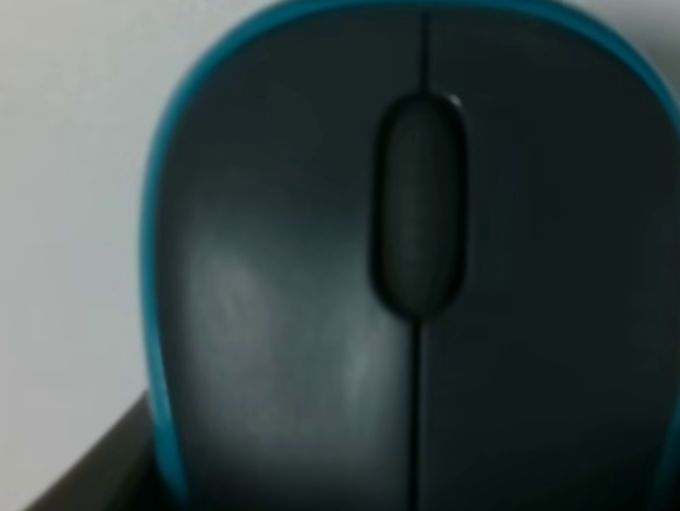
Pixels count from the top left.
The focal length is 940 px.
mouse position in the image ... [420, 295]
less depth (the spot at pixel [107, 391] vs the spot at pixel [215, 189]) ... The spot at pixel [215, 189]
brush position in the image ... Not in view
